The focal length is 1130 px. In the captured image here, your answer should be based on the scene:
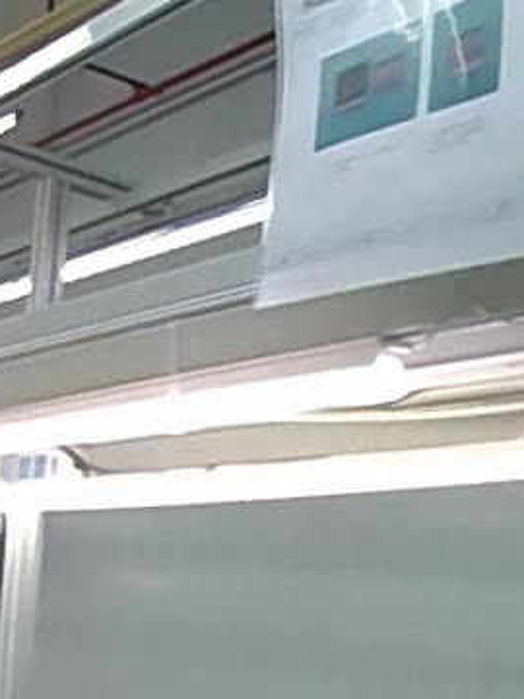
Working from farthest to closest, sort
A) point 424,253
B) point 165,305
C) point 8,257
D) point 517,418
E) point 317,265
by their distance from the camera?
point 8,257 > point 517,418 > point 165,305 > point 317,265 > point 424,253

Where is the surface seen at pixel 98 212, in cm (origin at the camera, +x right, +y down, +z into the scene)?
(-29.9, -25.0, 208.1)

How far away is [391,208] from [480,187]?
0.06 m

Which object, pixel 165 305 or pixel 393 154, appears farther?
pixel 165 305

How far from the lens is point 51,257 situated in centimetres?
212.4

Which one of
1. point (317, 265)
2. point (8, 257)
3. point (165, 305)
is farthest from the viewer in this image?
point (8, 257)

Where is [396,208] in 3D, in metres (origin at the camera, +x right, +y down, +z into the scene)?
(0.074, -0.077, 0.613)

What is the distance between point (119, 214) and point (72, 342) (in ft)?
3.73

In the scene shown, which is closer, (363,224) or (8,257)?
(363,224)

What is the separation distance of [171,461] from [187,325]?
60.1 centimetres

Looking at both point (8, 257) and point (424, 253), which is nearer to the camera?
point (424, 253)

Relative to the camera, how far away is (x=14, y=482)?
5.560ft

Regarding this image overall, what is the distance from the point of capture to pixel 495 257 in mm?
549

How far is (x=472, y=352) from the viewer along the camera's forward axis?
0.90m

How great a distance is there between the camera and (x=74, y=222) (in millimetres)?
2094

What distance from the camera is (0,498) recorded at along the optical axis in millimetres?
1749

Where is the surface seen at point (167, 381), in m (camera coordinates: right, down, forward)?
(-0.068, 0.023, 0.828)

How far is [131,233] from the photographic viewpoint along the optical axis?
2088mm

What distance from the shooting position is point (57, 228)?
209.0cm

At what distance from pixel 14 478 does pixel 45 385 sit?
0.71 meters

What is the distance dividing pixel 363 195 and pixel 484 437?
0.50 meters

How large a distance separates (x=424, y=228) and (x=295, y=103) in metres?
0.15

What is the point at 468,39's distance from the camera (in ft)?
1.94
